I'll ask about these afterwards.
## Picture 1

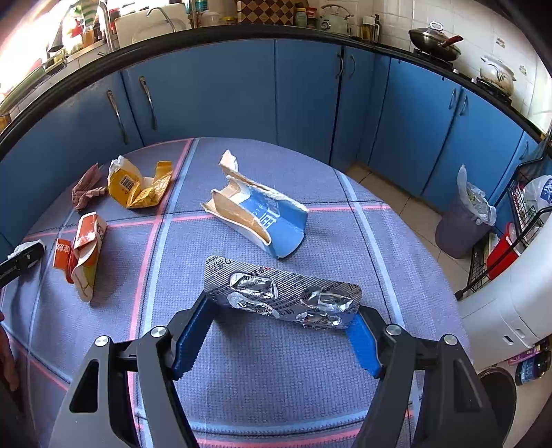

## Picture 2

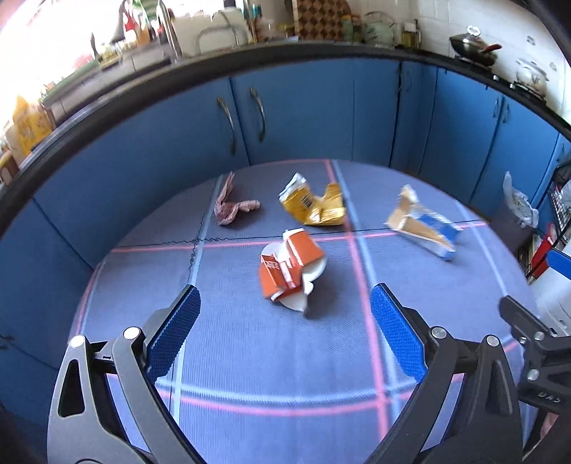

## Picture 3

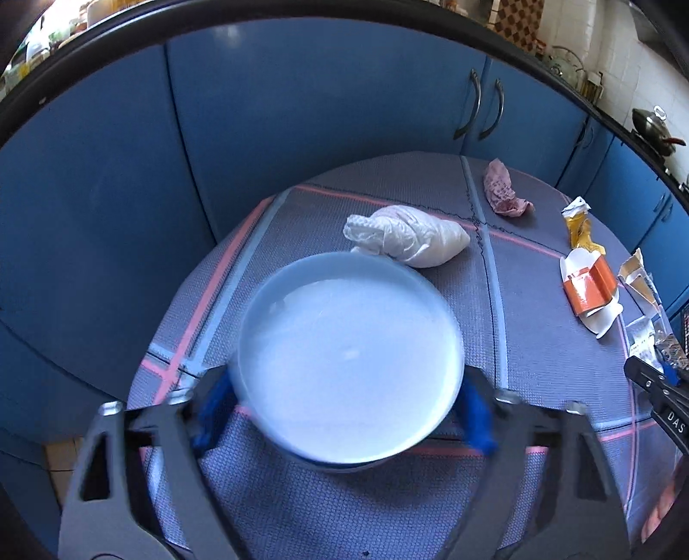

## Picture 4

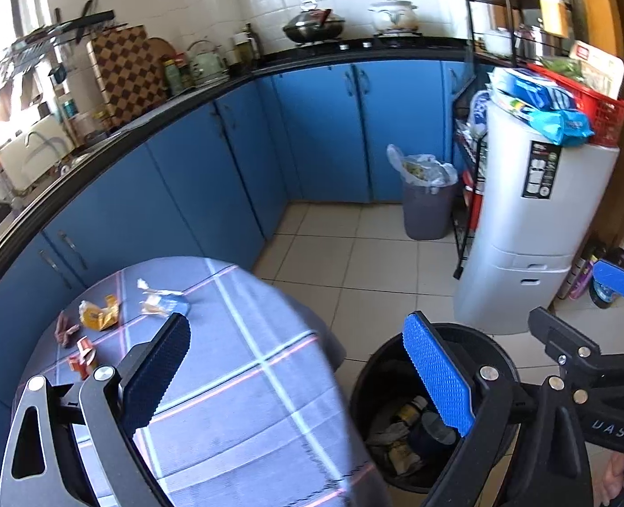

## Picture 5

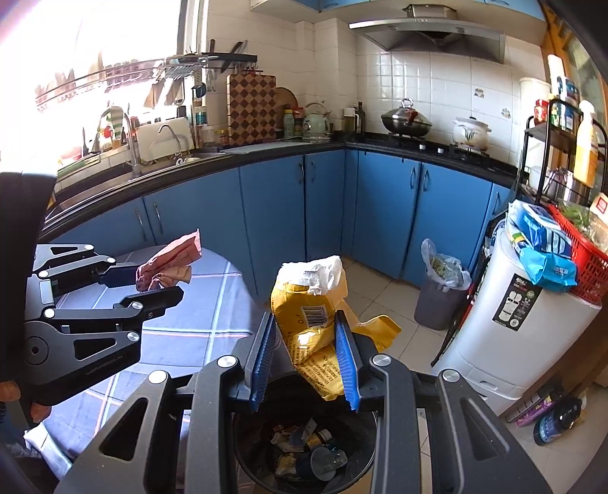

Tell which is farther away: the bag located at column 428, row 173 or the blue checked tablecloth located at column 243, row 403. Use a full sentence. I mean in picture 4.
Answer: Of the bag located at column 428, row 173 and the blue checked tablecloth located at column 243, row 403, the more remote from the camera is the bag.
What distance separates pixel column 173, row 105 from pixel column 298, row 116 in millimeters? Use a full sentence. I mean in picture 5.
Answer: Between pixel column 173, row 105 and pixel column 298, row 116, the distance is 880 mm.
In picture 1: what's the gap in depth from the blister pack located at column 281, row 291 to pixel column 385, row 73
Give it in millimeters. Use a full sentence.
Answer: The difference in camera distance, pixel column 385, row 73 minus the blister pack located at column 281, row 291, is 632 mm.
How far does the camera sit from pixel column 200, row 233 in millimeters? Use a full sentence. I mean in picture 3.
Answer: Seen from the camera, pixel column 200, row 233 lies at a depth of 250 mm.
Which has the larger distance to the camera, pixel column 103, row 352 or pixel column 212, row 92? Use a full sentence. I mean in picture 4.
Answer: From the camera's viewpoint, the farther of pixel column 103, row 352 and pixel column 212, row 92 is pixel column 212, row 92.
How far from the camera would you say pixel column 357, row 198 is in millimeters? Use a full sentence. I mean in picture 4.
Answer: Pixel column 357, row 198 is at a depth of 1420 mm.
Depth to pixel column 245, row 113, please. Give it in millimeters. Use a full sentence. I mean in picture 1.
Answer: The image puts pixel column 245, row 113 at a depth of 471 mm.
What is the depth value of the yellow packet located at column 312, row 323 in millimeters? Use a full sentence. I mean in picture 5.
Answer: The yellow packet located at column 312, row 323 has a depth from the camera of 109 mm.
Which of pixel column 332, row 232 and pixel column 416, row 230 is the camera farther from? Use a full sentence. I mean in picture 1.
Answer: In terms of distance to the camera, between pixel column 332, row 232 and pixel column 416, row 230 the larger belongs to pixel column 416, row 230.
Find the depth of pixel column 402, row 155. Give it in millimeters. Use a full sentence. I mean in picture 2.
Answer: Looking through the camera, pixel column 402, row 155 is about 1025 mm away.
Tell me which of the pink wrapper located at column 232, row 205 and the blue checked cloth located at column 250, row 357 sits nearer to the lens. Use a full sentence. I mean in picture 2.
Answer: Comparing how far the pink wrapper located at column 232, row 205 and the blue checked cloth located at column 250, row 357 are from the camera, the nearer is the blue checked cloth.
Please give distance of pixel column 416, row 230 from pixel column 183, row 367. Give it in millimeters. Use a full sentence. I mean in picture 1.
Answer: Measured in 3D, the distance from pixel column 416, row 230 to pixel column 183, row 367 is 1157 mm.
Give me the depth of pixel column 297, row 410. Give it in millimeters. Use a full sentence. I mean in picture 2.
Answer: The camera is separated from pixel column 297, row 410 by 120 mm.
